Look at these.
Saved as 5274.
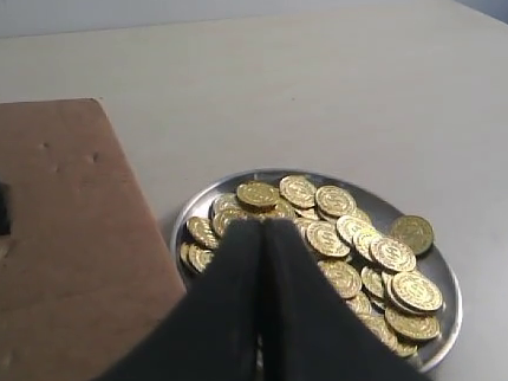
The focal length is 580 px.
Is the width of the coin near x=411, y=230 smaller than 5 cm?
Yes

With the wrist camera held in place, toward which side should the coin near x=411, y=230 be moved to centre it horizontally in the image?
Left

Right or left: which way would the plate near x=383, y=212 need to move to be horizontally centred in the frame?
Left

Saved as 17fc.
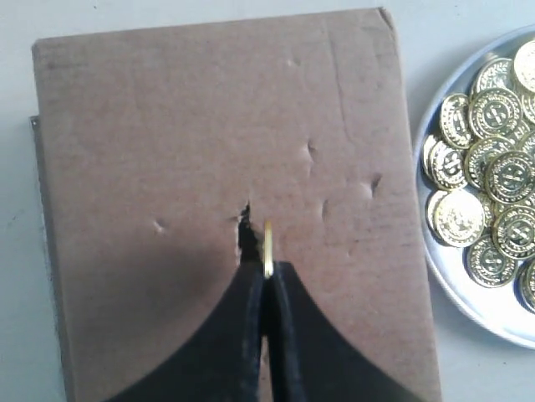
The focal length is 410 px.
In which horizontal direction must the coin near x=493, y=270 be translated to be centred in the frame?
Left

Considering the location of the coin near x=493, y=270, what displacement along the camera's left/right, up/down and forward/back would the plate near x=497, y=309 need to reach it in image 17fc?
Left: 0.2 cm, up: 2.5 cm, forward: 0.1 cm

